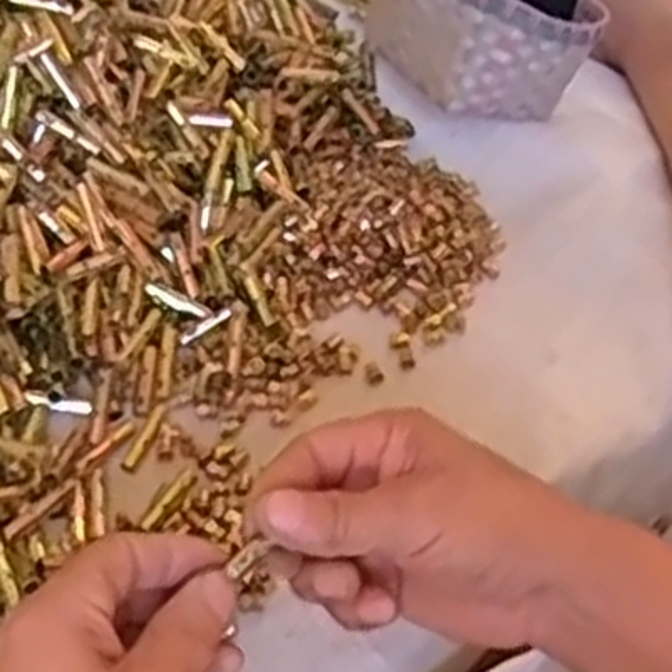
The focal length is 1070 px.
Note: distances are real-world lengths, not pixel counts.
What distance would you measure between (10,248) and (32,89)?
0.093 m

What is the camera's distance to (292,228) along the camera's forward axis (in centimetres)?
63.6

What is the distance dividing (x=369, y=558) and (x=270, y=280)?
0.798 ft

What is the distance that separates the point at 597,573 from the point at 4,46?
16.67 inches

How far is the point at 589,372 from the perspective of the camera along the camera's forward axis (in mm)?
582

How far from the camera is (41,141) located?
59.7cm

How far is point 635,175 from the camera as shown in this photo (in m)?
0.678

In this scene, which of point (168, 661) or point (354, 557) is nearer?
point (168, 661)

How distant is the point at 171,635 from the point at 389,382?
235mm

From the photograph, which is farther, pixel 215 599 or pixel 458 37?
pixel 458 37

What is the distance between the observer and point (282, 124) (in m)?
0.667

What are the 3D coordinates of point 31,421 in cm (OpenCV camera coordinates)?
(-15.6, 4.3, 56.5)

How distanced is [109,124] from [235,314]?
0.131m

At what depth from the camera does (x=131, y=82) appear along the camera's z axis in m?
0.628

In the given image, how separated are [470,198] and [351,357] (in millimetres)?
146

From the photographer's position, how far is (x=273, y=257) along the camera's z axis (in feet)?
2.066

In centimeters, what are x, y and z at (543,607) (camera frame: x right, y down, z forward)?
(8.1, 10.6, 42.4)

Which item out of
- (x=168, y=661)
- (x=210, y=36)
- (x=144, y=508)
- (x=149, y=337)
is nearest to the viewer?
(x=168, y=661)

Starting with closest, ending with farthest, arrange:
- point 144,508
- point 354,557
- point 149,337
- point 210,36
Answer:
point 354,557, point 144,508, point 149,337, point 210,36

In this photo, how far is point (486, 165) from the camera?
685 millimetres

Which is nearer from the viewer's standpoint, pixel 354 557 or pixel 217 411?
pixel 354 557

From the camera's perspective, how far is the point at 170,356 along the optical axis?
1.957ft

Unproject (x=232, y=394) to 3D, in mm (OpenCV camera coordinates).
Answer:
(-56, 31, 588)
